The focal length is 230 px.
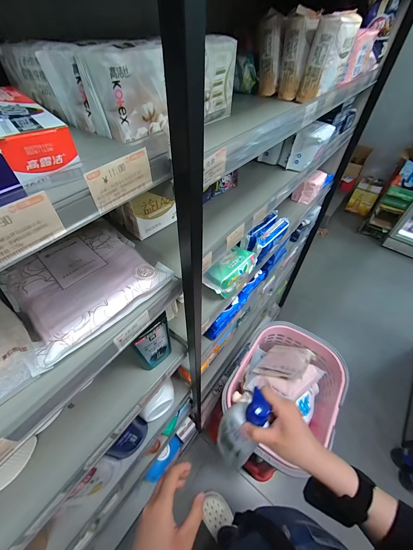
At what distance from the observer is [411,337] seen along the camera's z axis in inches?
64.17

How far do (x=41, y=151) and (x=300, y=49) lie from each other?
481 mm

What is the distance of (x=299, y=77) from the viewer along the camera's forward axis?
0.42 metres

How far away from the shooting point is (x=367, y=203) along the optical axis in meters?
2.34

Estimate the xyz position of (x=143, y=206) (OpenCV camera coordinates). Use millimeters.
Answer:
(-98, -108, 364)

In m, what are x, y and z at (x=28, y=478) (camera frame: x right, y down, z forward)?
(-0.297, 0.341, 0.389)

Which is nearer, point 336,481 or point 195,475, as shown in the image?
point 336,481

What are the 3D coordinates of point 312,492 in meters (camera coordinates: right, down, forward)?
(0.168, 0.346, 0.369)

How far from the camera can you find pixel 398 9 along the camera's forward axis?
0.58 meters

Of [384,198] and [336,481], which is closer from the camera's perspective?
[336,481]

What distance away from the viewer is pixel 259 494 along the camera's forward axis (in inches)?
41.93

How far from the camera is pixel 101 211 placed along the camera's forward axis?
175 millimetres

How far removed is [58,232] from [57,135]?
65 mm

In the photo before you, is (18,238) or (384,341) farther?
(384,341)

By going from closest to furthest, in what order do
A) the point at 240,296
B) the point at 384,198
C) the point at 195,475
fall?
the point at 240,296 → the point at 195,475 → the point at 384,198

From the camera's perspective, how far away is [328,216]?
7.172ft

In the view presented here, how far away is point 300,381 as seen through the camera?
68.4 cm

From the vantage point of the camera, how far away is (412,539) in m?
0.32

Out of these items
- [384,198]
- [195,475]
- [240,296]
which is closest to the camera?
[240,296]

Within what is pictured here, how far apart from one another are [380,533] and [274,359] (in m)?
0.47

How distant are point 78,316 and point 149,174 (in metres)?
0.19

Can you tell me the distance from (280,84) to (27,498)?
90.1cm

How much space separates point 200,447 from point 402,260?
2360 mm
